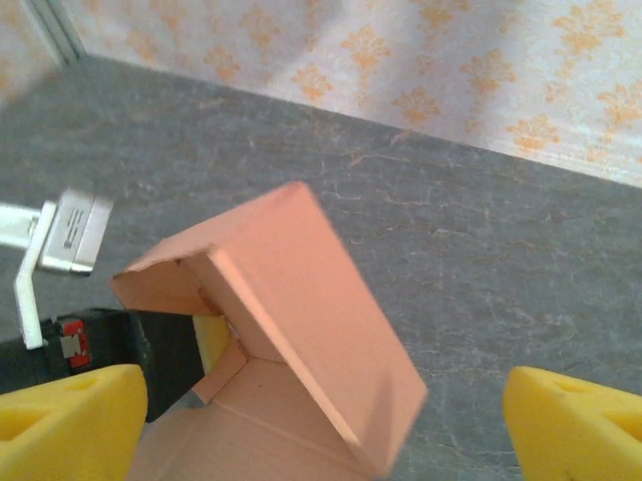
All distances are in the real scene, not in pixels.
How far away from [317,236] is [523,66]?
1.288ft

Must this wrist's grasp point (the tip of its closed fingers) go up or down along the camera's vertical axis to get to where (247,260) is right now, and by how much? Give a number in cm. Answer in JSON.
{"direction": "up", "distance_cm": 2.8}

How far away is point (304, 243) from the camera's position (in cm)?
13.1

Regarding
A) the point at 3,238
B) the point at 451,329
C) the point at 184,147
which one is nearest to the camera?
the point at 3,238

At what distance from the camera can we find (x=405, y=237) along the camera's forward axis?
41.8 cm

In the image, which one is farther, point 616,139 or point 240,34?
point 240,34

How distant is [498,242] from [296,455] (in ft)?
1.062

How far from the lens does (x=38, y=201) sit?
0.454 metres

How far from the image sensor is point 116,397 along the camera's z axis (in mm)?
82

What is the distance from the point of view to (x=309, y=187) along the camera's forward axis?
46.3 cm

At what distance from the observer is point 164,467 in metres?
0.208

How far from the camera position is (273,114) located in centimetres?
54.6

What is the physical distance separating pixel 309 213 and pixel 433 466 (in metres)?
0.254

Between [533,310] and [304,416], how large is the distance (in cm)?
27.2

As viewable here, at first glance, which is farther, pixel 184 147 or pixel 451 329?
pixel 184 147

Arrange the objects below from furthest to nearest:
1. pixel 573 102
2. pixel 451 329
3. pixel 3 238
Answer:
pixel 573 102
pixel 451 329
pixel 3 238

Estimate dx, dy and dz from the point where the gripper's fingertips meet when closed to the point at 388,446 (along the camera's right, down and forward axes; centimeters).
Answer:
(2.2, 3.9, 4.5)

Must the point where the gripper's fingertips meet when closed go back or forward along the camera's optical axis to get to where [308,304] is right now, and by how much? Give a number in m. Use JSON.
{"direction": "forward", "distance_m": 0.032}

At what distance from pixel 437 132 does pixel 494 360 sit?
29.9 cm

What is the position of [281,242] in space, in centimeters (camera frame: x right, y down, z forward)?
(-1.4, 0.2, 12.5)

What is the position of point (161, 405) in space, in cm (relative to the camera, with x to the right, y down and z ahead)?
(-8.5, 8.7, 20.1)

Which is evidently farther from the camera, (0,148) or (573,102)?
(0,148)

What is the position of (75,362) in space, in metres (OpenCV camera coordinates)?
(-0.110, 0.055, 0.172)

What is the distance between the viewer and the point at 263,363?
0.251 meters

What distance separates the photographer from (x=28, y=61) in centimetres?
60.3

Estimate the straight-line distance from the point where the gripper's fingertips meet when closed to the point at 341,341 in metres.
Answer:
0.040

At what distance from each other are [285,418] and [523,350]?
24.4cm
